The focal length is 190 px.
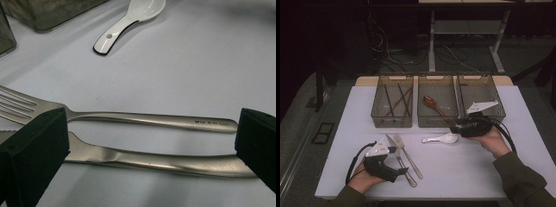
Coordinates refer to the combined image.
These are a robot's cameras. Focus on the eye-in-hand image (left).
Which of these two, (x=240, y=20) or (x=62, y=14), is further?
(x=240, y=20)

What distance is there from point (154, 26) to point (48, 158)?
0.21 metres

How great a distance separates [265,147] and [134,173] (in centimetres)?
7.5

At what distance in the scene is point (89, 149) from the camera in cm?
12.2

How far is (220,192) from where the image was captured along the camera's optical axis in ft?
0.39

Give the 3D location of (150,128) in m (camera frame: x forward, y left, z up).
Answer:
(0.142, -0.009, -0.019)

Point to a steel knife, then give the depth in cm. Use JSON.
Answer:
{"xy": [147, 158], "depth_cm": 12.3}

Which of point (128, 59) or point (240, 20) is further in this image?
point (240, 20)

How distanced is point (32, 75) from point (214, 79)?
0.558ft

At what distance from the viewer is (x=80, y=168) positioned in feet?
0.38

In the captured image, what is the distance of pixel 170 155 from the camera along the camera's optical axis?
0.423 ft

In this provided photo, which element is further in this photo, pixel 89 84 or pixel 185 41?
pixel 185 41

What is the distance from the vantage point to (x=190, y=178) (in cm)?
12.3

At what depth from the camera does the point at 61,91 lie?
0.497 ft

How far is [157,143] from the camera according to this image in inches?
5.31

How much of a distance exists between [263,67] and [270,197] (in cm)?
14.9

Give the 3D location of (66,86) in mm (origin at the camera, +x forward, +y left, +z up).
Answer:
(156, 60, 14)

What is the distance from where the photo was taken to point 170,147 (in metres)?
0.14
